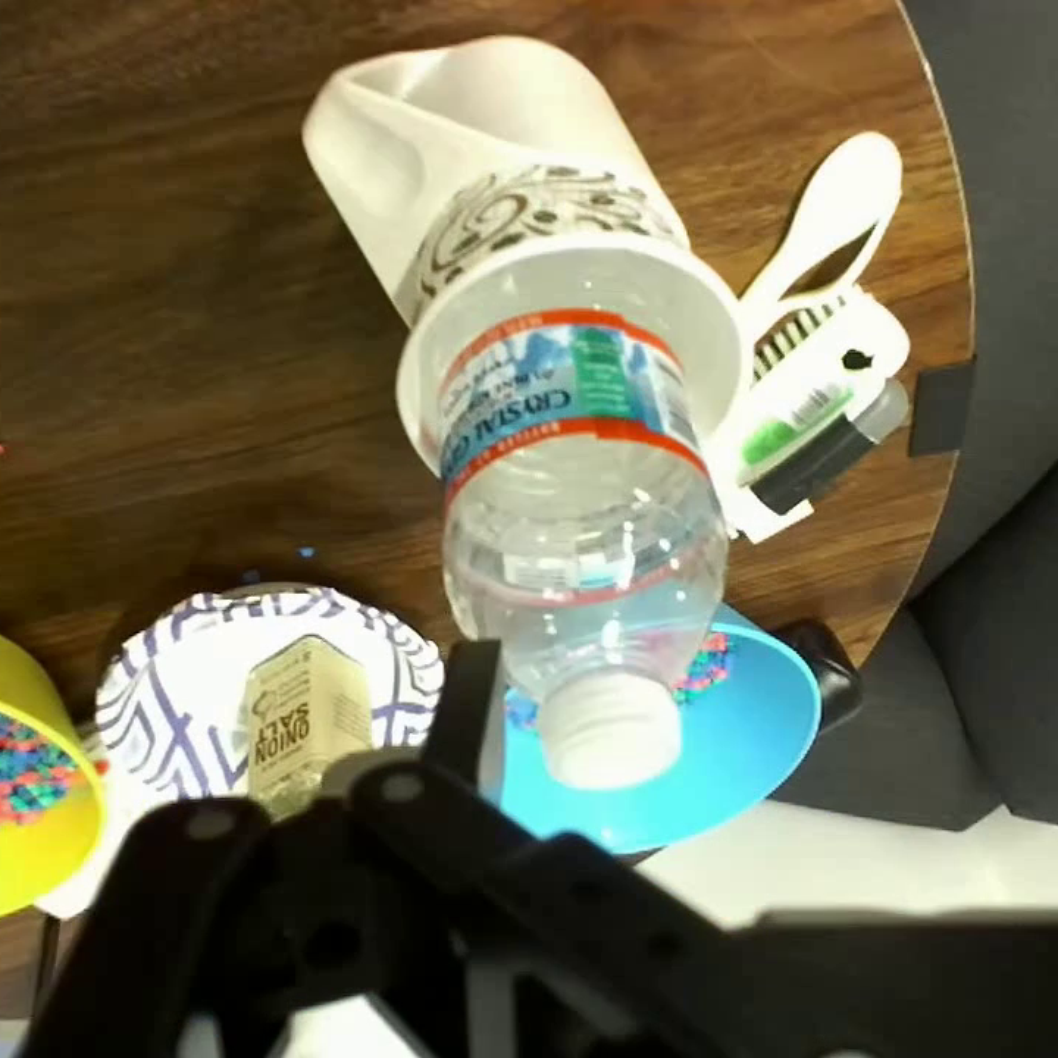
(1) Okay, and how long is the bottle at pixel <585, 526>? A rough figure will do. Use a full sentence.
Solution: The length of the bottle at pixel <585, 526> is about 112 mm.
(2) Am I right that the bottle at pixel <585, 526> is wider than 90 mm? True or false?
Solution: false
(3) From the camera, how far is the bottle at pixel <585, 526>? A rough figure will do. Use a full sentence.
Solution: The camera sees the bottle at pixel <585, 526> at a depth of 219 mm.
